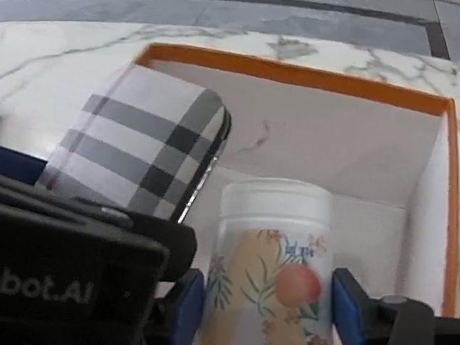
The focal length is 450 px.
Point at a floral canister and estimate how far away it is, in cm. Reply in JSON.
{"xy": [269, 273], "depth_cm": 13.7}
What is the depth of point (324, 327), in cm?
13.3
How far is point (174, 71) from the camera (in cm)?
30.6
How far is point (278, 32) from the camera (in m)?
1.301
